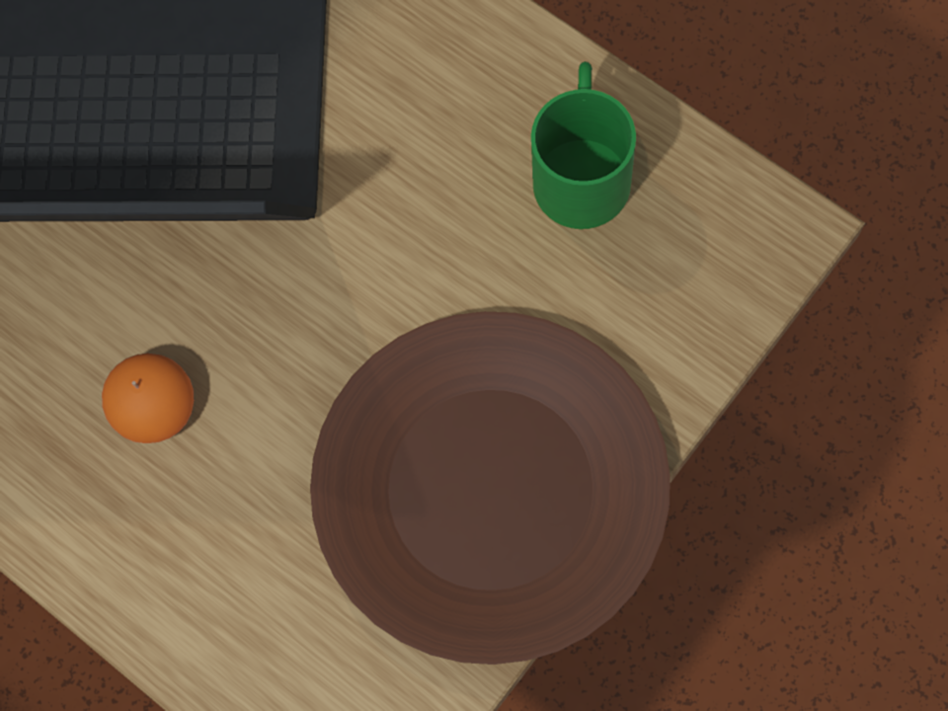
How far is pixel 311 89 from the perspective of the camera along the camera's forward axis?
1.22 meters

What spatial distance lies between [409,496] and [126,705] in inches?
31.41

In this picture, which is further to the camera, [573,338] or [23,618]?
[23,618]

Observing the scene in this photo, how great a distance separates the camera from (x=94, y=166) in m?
1.21

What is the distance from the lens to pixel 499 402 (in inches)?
45.19

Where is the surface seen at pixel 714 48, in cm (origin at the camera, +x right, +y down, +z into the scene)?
(29.8, -38.0, 198.9)

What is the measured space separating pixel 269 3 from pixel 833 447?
0.91 meters

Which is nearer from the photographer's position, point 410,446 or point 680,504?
point 410,446

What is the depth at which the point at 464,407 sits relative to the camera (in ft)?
3.77

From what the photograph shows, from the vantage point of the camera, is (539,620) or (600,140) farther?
(600,140)

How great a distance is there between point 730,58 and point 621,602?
1070mm

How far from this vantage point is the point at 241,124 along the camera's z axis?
1212 mm

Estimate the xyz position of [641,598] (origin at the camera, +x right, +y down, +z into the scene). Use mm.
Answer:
(187, 273, 1796)

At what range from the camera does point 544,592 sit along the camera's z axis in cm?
110.3

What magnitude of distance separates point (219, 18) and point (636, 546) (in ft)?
1.70

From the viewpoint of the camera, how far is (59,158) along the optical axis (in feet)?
3.98

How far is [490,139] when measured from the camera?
1.21m
